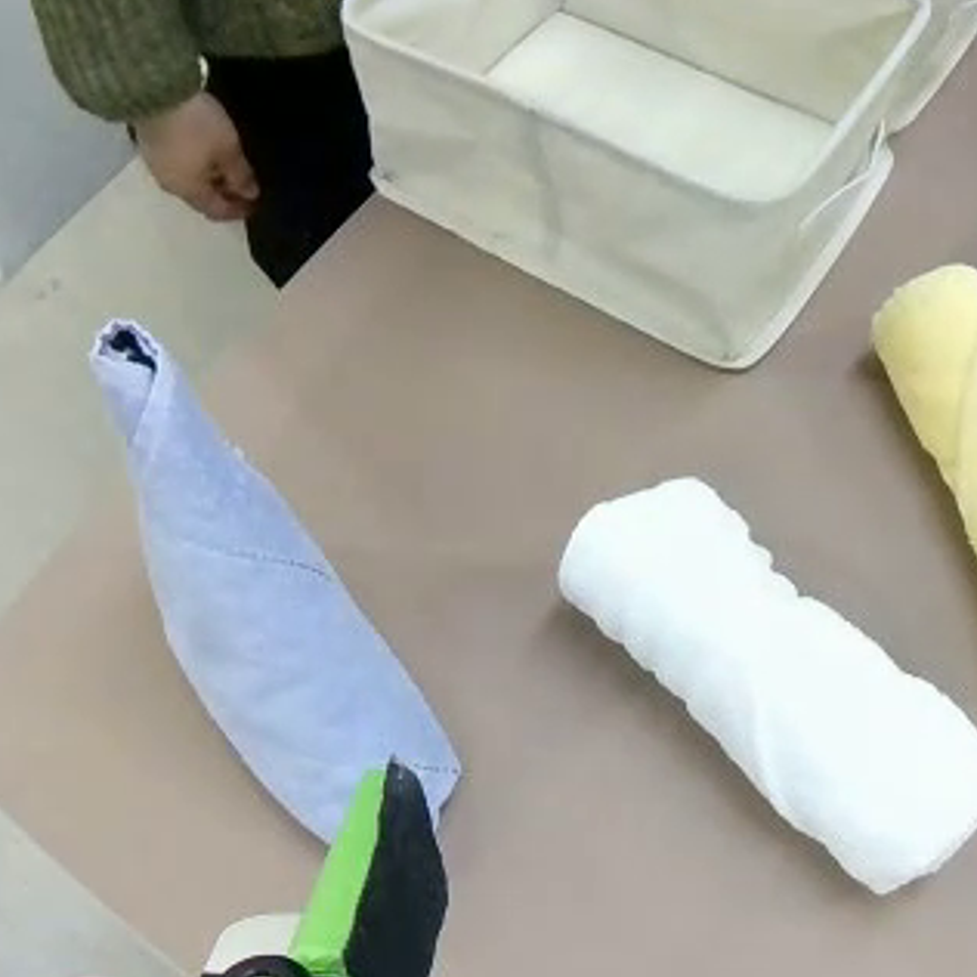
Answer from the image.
what's the camera-frame offset from the blue towel @ 273,644 to the white roll @ 857,752 (left/right, up/down, forward/back)?
a) left: 0.24 meters, down: 0.05 meters, forward: 0.01 meters b) right: 0.24 meters, up: 0.05 meters, forward: 0.01 meters c) left: 0.24 meters, up: 0.05 meters, forward: 0.01 meters d) right: 0.24 meters, down: 0.05 meters, forward: 0.01 meters
Answer:
d
At a 0.05 meters opening, is the white roll too wide for the gripper fingers?
a) Yes b) No
Answer:
a
